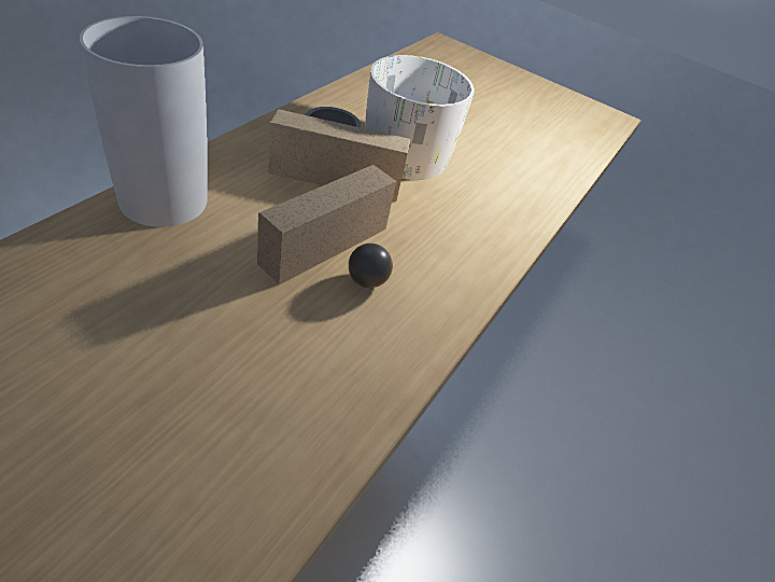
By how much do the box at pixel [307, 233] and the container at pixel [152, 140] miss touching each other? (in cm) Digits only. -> 11.6
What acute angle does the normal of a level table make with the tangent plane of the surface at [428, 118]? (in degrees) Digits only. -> 2
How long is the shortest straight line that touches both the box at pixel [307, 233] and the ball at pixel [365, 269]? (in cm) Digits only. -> 3.2
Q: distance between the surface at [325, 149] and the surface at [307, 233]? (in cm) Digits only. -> 19.4
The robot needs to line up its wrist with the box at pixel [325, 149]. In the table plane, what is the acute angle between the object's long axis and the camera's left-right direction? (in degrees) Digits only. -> 7
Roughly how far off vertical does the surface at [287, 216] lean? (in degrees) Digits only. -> 90
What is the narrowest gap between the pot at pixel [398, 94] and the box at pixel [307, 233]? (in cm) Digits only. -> 10.9
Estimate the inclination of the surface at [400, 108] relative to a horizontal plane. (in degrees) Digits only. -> 89
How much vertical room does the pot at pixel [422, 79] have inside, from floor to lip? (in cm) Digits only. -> 13.3
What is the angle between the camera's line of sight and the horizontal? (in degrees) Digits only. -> 45
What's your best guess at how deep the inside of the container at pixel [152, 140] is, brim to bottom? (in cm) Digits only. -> 21.6
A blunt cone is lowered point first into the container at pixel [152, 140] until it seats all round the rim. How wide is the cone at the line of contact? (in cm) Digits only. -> 11.9
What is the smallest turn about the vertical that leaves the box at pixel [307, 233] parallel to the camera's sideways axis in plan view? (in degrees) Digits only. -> 46
